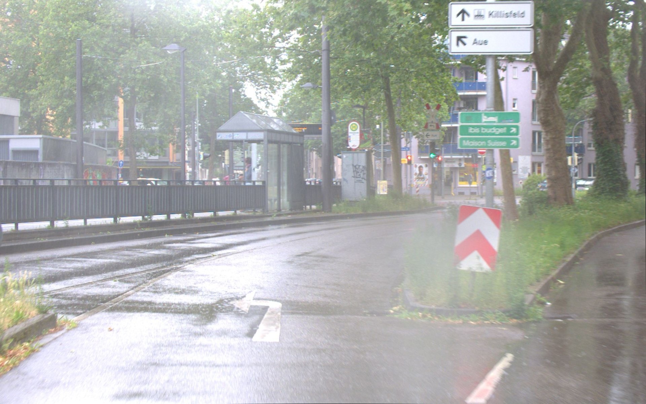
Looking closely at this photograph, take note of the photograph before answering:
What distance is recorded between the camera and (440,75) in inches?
746

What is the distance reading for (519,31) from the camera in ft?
61.4

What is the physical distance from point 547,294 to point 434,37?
21.7 ft

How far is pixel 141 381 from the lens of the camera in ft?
28.9

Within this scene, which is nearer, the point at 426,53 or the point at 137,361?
the point at 137,361

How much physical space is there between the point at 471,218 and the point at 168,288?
4515mm

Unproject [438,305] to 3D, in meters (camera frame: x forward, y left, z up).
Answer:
(13.56, -1.38, -1.25)

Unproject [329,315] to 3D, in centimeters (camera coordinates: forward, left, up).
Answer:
(1368, -11, -139)

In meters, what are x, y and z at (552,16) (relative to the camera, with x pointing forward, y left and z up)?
(18.51, -3.72, 2.89)

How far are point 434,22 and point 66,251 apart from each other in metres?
8.29

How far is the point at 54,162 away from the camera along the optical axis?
4099 centimetres

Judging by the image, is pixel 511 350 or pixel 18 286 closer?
pixel 18 286

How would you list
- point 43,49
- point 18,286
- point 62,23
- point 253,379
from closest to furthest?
point 253,379 → point 18,286 → point 62,23 → point 43,49

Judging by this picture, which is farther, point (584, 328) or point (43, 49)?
point (43, 49)

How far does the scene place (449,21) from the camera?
18.8 m

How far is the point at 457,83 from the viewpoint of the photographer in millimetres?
18884

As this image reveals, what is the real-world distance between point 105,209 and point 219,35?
40.4 metres

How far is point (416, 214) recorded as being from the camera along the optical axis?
13.7 m

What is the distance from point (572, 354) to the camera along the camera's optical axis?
43.5ft

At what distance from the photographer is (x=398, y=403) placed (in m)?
13.5

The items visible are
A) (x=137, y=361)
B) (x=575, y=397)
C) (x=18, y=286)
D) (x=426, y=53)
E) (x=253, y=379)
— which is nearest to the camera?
(x=253, y=379)

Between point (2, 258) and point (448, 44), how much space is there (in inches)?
381

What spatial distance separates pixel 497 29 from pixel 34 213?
32.1 feet
